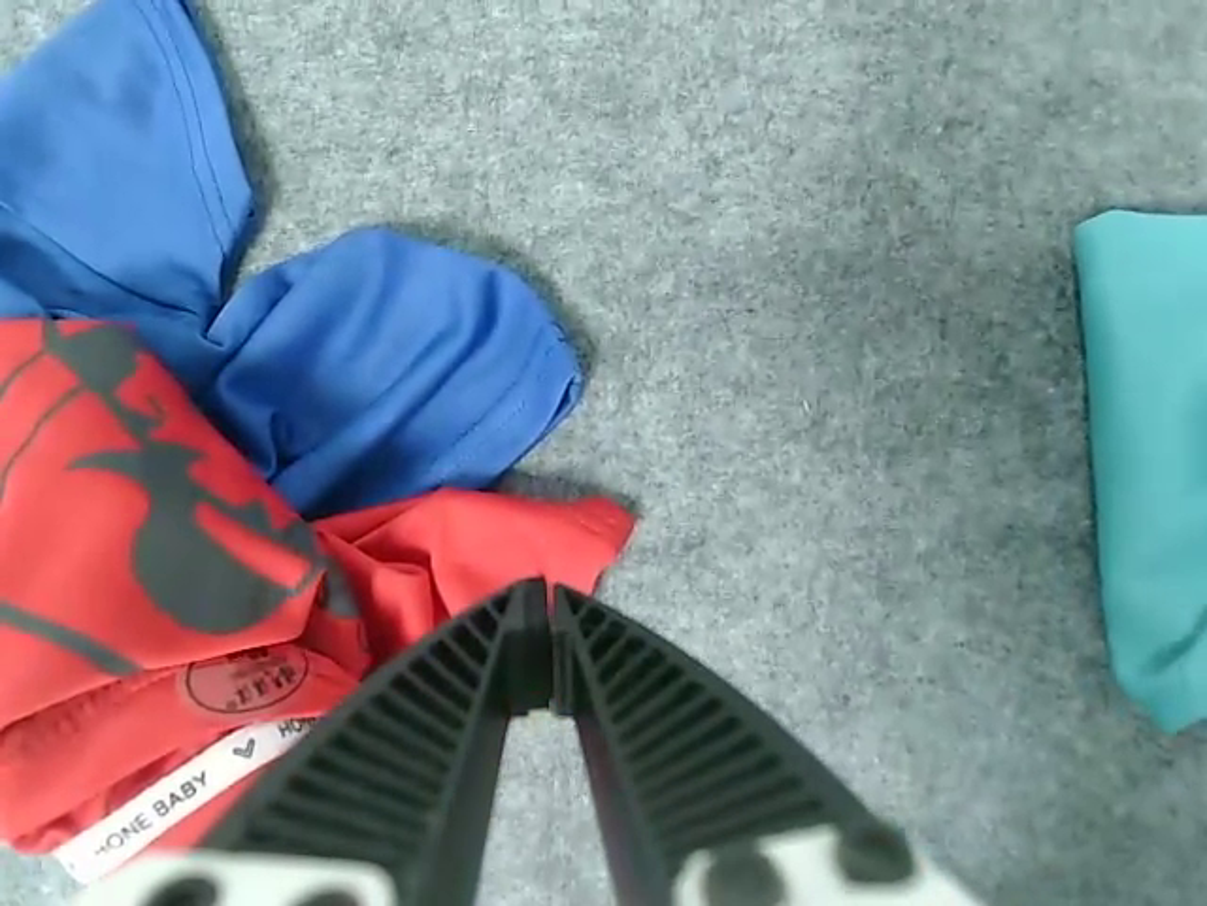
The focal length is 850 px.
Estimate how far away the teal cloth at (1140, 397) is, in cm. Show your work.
Real size ~ 14.2 cm
Opposite edges: (1140, 214), (1140, 703)
Apparent size = 703 - 214 = 489 px
Distance = focal length * real size / apparent size = 850 * 14.2 / 489 = 24.7 cm
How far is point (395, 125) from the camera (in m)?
0.277
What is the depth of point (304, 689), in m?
0.217
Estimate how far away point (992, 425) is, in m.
0.254
